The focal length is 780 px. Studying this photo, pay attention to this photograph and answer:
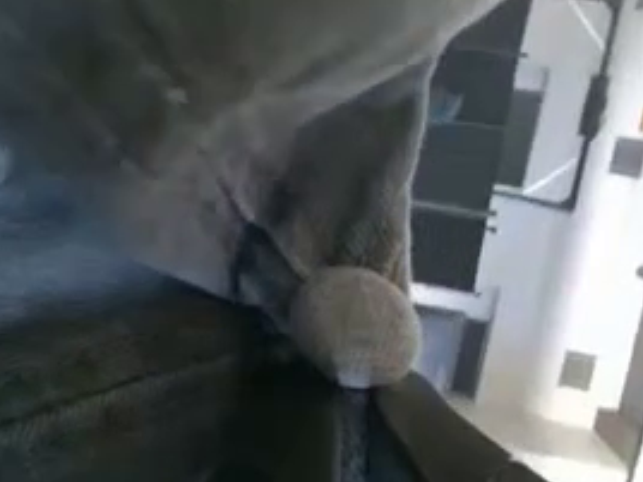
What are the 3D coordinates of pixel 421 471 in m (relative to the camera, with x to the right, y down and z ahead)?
(0.009, 0.021, 0.071)

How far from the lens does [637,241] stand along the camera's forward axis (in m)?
3.67

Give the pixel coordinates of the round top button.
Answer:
[356, 315]

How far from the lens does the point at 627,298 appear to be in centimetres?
366.5

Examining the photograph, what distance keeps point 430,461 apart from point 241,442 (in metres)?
0.02

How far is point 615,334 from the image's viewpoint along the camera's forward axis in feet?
12.03

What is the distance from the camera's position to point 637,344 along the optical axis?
3624 millimetres

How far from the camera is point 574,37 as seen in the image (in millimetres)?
3903

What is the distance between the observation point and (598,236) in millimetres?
3738

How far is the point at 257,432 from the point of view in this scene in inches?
3.04

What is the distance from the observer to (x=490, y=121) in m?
4.00

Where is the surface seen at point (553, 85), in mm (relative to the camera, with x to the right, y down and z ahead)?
(1108, -750, 3899)
